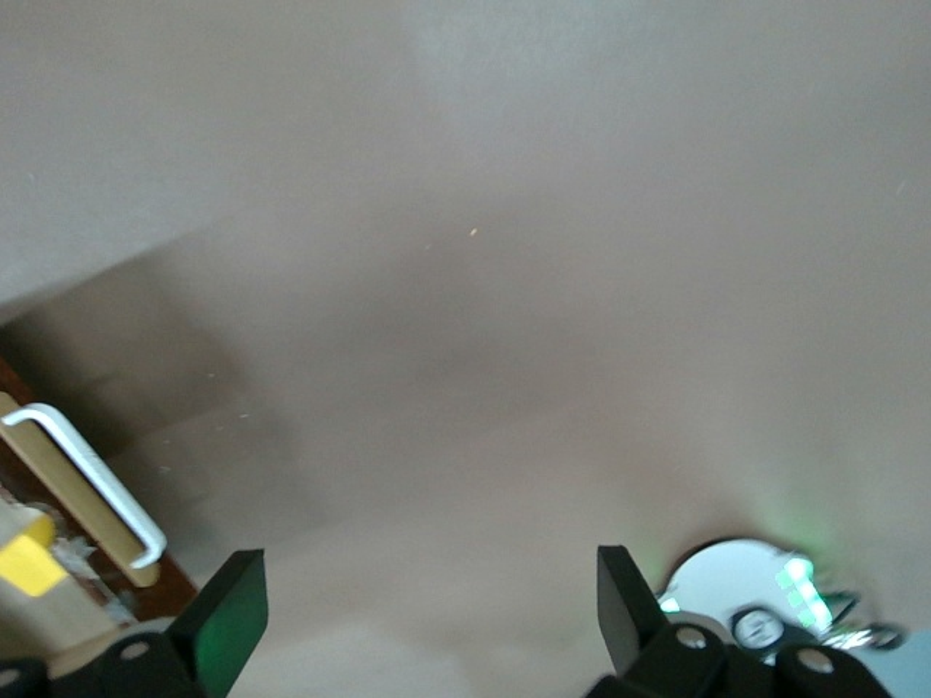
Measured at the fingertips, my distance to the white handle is 0.417 m.
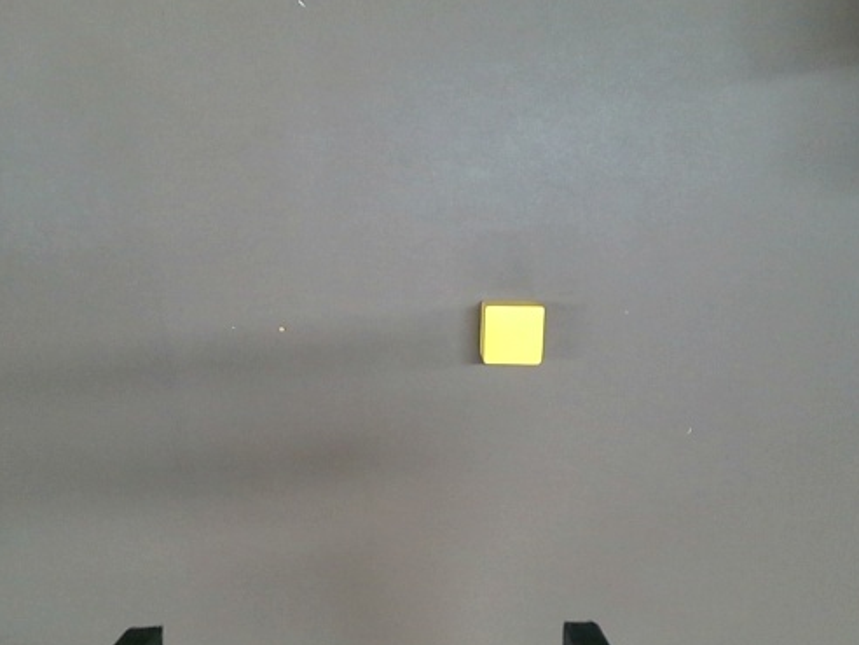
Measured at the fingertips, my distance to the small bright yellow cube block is 0.429 m.
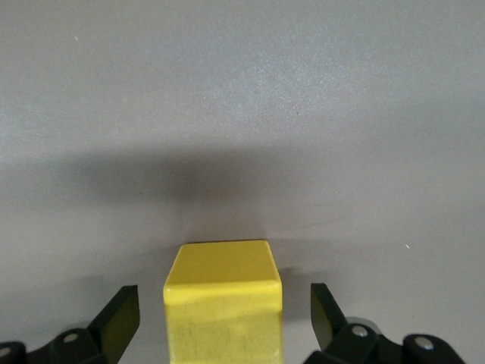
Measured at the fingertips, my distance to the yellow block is 0.046 m.
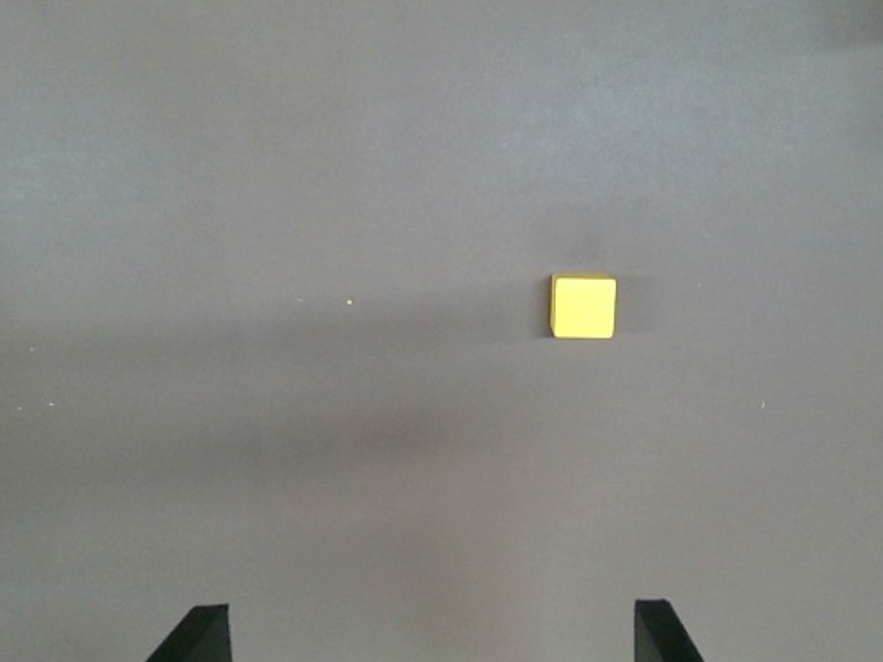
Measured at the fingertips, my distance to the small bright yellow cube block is 0.429 m.
